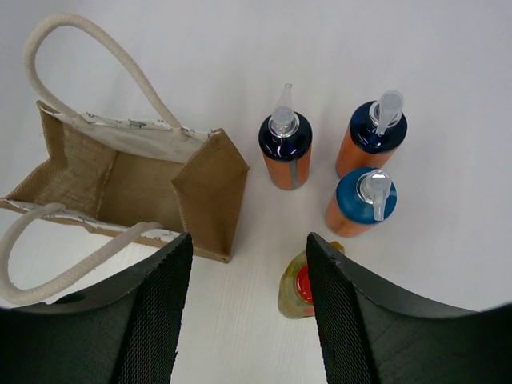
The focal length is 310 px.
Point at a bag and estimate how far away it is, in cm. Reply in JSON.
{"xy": [110, 170], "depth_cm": 46.4}
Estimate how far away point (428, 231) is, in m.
0.405
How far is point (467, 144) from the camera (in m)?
0.425
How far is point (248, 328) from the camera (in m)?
0.405
